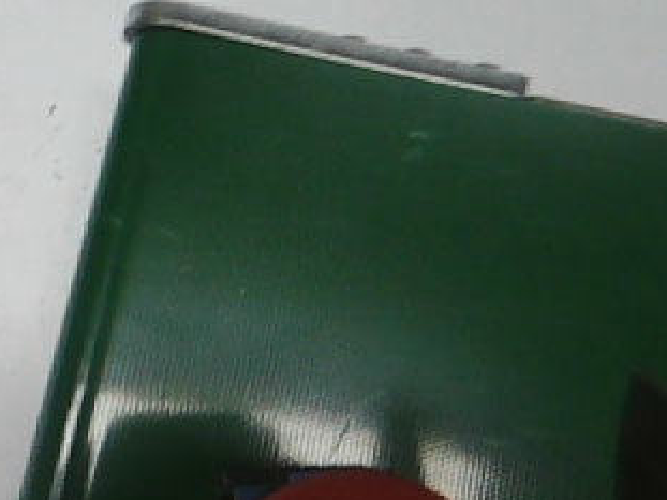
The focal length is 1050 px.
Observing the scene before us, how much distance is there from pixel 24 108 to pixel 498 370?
0.466 ft

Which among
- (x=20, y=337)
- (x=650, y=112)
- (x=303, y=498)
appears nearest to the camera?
(x=303, y=498)

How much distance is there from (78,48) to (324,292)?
116mm

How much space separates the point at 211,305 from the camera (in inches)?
7.70

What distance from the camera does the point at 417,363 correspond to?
198 millimetres

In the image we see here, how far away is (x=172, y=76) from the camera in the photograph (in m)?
0.202

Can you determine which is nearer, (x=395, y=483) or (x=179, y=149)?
(x=395, y=483)

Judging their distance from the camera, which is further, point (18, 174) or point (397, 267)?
point (18, 174)

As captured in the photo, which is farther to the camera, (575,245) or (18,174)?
(18,174)

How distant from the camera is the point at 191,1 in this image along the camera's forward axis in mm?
278

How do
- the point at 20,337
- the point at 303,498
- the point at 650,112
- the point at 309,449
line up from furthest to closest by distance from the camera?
the point at 650,112
the point at 20,337
the point at 309,449
the point at 303,498

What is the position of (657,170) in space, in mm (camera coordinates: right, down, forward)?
(63, -16, 210)

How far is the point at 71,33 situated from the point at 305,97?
9.7 cm

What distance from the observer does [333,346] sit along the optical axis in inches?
7.76

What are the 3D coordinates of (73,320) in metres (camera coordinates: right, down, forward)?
(-0.049, 0.013, 0.195)

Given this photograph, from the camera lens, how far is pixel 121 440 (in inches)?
7.47

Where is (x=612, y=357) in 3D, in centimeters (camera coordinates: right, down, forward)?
(5.2, 2.0, 20.3)

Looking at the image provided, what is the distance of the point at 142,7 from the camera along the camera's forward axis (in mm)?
206

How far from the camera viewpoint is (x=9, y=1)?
0.272 metres

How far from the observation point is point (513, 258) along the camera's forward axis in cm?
20.4

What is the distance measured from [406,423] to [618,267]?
0.051 meters

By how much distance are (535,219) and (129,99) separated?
8.2 centimetres

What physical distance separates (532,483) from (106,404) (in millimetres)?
80
